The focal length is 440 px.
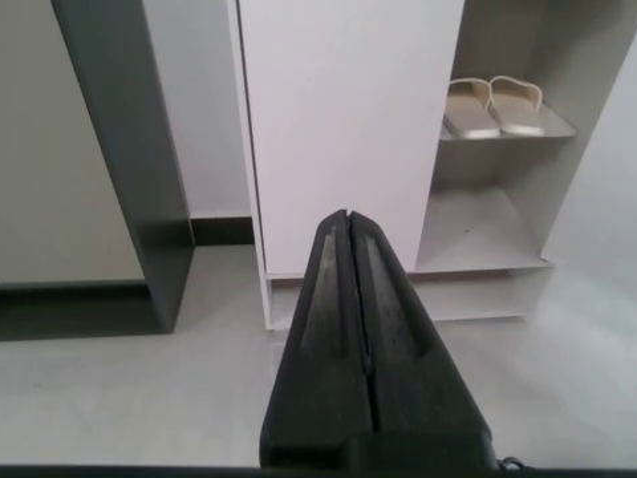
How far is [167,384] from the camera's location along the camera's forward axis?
73.7 centimetres

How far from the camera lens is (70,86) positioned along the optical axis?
51.3cm

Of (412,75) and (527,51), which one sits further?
(527,51)

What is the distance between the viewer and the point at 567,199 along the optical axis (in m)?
0.670

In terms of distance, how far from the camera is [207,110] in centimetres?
82.4

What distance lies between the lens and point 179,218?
88.0 centimetres

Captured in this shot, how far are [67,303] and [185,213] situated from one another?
280 millimetres

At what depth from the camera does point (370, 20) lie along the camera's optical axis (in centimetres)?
48.7

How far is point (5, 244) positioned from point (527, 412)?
85.4 cm

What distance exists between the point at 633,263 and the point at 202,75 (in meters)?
0.756

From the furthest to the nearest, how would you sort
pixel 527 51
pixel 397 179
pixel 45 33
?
pixel 527 51 > pixel 397 179 > pixel 45 33

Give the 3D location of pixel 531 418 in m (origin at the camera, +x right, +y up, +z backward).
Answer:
(0.339, -0.288, -0.707)

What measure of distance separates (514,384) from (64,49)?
0.807 meters

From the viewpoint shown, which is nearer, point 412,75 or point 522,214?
point 412,75

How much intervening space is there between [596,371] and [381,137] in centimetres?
57.1

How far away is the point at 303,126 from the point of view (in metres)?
0.560

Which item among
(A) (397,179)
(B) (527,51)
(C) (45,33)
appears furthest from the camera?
(B) (527,51)

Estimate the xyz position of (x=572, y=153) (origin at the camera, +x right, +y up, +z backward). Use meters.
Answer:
(0.376, 0.127, -0.662)

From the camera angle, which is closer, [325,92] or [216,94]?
[325,92]

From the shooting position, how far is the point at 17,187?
596mm

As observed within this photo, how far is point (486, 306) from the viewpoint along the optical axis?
0.836 meters

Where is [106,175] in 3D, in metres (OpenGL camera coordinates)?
(-0.285, 0.084, -0.589)

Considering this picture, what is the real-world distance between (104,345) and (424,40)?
717 millimetres
